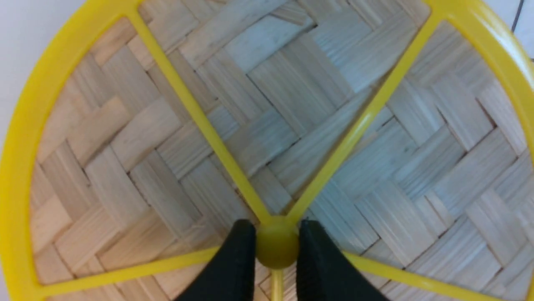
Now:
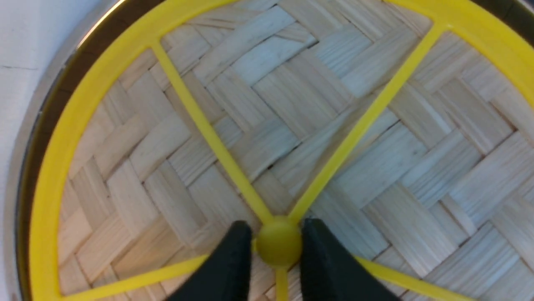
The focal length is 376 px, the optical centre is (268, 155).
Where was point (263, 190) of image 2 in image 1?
moved
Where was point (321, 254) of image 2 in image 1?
on the gripper
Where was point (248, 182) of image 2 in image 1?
moved
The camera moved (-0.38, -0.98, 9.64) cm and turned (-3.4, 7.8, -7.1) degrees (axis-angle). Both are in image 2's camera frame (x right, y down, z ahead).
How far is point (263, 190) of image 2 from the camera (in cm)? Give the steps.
Match in image 1: it moved, so can't triangulate
Estimated depth ≈ 11.4 cm
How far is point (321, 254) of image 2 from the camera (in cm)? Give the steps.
Match in image 1: it moves with the camera, so can't triangulate
Estimated depth ≈ 9.2 cm
